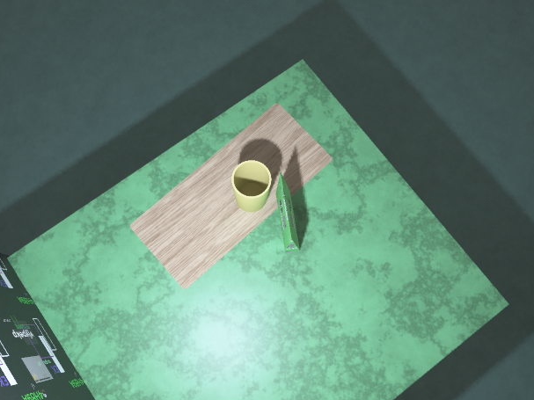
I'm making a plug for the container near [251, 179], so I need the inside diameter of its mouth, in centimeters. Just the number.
7.8
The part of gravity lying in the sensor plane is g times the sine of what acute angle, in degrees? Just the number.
15
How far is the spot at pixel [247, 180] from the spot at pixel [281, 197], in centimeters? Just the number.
14.6
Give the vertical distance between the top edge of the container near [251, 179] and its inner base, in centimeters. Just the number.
14.5
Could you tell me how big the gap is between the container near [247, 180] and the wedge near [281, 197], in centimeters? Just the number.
1.9
